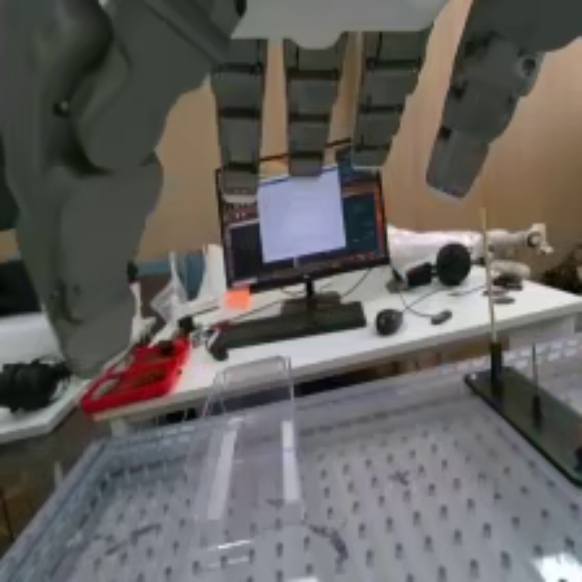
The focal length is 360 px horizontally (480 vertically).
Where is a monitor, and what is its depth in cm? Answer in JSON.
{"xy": [331, 222], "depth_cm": 114.3}
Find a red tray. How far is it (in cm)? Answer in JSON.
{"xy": [151, 372], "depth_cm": 88.2}
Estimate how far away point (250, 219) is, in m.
1.165
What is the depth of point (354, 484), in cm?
35.8
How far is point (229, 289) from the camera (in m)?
1.177
